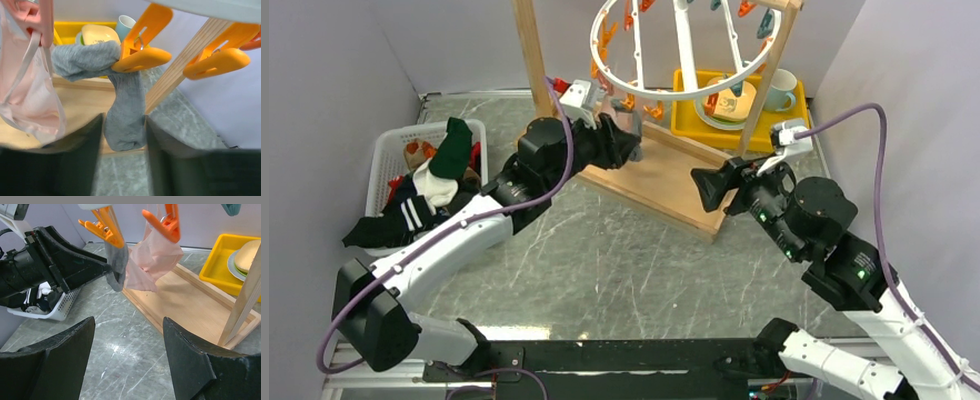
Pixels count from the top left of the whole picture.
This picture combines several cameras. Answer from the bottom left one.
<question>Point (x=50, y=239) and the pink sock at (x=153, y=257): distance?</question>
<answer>0.328 m</answer>
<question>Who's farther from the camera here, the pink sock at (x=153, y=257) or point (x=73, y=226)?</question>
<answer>point (x=73, y=226)</answer>
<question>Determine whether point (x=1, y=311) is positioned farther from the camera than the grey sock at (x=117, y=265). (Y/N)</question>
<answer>Y</answer>
